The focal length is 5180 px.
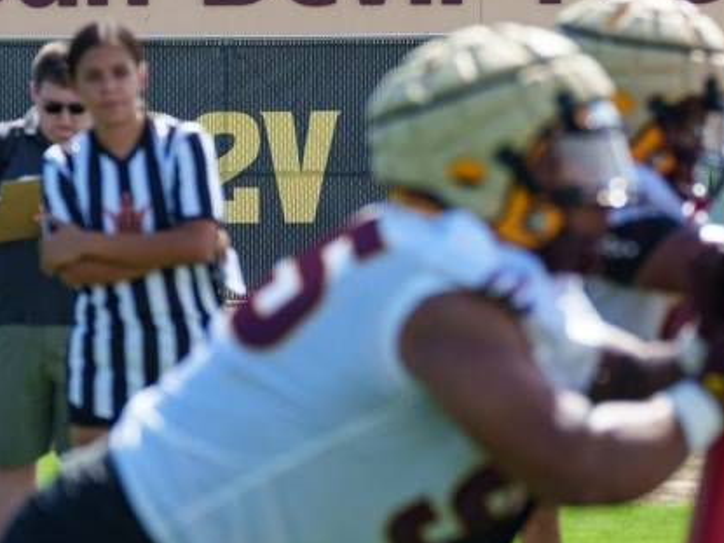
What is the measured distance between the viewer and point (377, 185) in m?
45.0

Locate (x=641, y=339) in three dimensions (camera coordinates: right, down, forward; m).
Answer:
(0.54, 0.13, 10.00)

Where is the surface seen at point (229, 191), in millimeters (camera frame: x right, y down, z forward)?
(-1157, -701, 45176)

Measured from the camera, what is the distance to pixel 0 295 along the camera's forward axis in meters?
17.0

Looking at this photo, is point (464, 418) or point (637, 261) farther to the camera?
point (637, 261)

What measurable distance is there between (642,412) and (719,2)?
53.7 metres

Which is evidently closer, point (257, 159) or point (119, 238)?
point (119, 238)

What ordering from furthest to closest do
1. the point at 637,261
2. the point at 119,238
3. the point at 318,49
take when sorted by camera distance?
the point at 318,49
the point at 119,238
the point at 637,261

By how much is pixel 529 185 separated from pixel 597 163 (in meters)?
0.11

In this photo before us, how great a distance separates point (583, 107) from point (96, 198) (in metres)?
7.39

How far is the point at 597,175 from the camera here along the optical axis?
6.96 m

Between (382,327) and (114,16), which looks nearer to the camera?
(382,327)

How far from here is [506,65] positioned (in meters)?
6.92

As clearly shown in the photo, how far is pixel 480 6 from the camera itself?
60.7 meters

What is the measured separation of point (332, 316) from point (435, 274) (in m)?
0.20

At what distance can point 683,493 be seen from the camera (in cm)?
2131

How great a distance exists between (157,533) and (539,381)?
27.8 inches

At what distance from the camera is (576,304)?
7.45 metres

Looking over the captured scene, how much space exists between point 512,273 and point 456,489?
43cm

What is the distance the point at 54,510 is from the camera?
735 cm

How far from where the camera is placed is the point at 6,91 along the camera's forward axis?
42.4m

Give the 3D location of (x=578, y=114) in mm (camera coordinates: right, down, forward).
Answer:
(290, -210, 6935)

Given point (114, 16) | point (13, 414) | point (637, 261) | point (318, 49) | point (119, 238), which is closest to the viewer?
point (637, 261)
